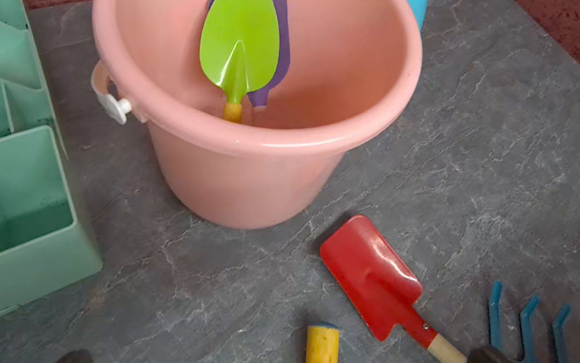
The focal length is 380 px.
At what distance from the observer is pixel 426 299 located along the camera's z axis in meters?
0.38

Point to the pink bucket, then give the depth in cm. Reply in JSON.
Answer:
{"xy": [257, 189], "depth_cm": 27.9}

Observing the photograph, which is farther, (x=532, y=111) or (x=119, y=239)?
(x=532, y=111)

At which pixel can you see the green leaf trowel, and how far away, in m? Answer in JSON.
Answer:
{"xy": [239, 34], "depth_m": 0.338}

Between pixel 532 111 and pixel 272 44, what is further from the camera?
pixel 532 111

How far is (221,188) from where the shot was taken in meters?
0.28

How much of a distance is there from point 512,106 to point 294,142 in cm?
44.6

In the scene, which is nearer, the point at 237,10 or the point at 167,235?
the point at 237,10

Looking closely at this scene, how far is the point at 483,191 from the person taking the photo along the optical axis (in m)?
0.45

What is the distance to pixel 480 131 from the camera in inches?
19.34

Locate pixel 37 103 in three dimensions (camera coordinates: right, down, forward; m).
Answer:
(-0.233, -0.068, 0.345)

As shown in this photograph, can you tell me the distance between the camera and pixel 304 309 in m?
0.35

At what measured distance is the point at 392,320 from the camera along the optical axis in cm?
35.6

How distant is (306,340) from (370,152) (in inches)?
8.03

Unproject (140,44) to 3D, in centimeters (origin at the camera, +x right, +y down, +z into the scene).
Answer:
(-10.6, -9.1, 26.4)

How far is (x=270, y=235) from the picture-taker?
37.5 centimetres

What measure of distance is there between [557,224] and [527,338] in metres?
0.14

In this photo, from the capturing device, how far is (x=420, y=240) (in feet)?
1.33

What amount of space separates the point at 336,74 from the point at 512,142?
0.950 feet
